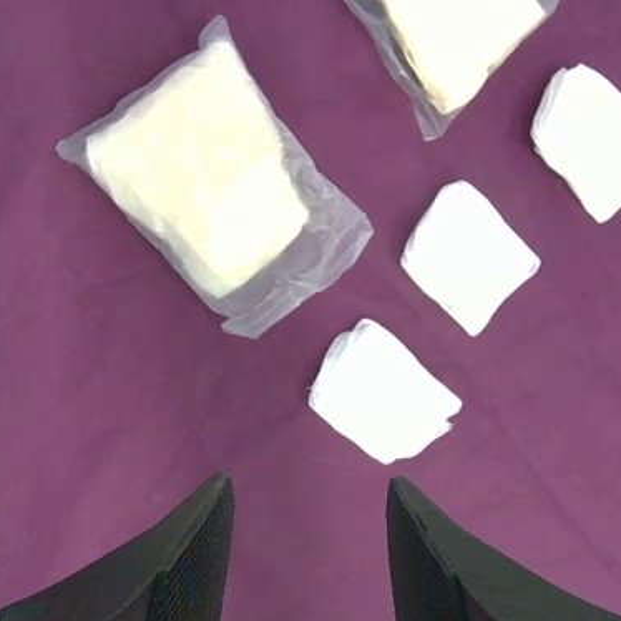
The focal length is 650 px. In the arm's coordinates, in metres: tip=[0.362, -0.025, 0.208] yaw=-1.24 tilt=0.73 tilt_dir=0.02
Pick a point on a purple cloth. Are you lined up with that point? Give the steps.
Purple cloth: pixel (5, 386)
Spot straight below the gripper: (212, 381)
Offset right in the picture ≈ -0.097 m
Offset up in the picture ≈ 0.002 m
Picture right, in the arm's axes = (cos(yaw), sin(yaw)) = (cos(-1.24), sin(-1.24)) = (0.325, -0.946)
Picture up, in the arm's axes = (-sin(yaw), cos(yaw)) = (0.946, 0.325)
Move = offset right × picture right + offset up × picture up = -0.097 × (0.325, -0.946) + 0.002 × (0.946, 0.325) = (-0.030, 0.092) m
New position = tip + move = (0.362, -0.025) + (-0.030, 0.092) = (0.332, 0.067) m
Length of the move = √((-0.030)² + 0.092²) = 0.097 m
Lined up (within 0.02 m)? 0.097 ≥ 0.02, so no
